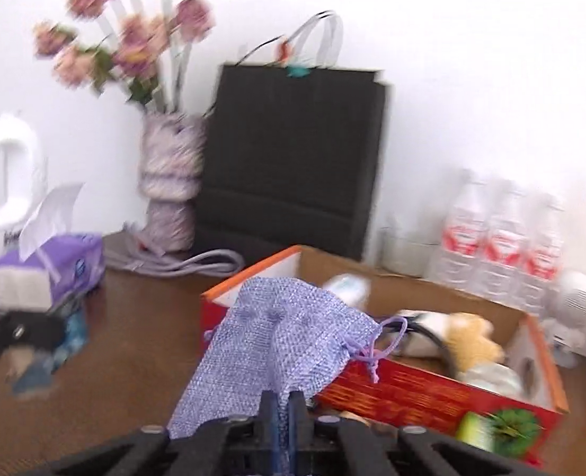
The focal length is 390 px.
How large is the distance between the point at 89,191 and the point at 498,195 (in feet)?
2.710

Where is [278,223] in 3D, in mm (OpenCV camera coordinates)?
(-21, -21, 570)

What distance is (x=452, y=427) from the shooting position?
0.277 metres

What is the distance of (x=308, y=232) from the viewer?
0.554m

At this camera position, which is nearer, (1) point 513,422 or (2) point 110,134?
(1) point 513,422

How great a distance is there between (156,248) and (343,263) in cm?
30.4

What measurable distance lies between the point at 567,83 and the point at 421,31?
23.9 centimetres

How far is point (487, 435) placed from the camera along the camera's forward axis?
241 millimetres

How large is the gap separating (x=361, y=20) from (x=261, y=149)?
0.902ft

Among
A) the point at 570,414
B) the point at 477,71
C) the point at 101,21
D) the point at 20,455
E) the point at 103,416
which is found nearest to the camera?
the point at 20,455

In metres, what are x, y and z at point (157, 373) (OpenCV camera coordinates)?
(-0.128, 0.124, 0.339)

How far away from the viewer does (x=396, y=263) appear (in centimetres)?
55.3

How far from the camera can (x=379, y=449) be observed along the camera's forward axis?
72mm

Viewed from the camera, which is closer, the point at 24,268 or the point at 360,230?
the point at 24,268

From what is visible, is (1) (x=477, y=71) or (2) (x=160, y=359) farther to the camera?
(1) (x=477, y=71)

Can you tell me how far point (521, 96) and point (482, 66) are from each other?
71 millimetres

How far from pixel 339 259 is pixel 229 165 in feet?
0.718

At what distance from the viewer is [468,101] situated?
0.533m

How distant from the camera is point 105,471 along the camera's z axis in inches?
2.48

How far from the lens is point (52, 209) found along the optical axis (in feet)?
1.430

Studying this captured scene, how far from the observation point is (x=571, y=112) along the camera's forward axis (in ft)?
1.541

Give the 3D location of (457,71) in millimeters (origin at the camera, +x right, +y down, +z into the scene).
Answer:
(247, -263, 530)

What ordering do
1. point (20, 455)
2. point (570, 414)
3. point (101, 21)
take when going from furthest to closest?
point (101, 21) → point (570, 414) → point (20, 455)
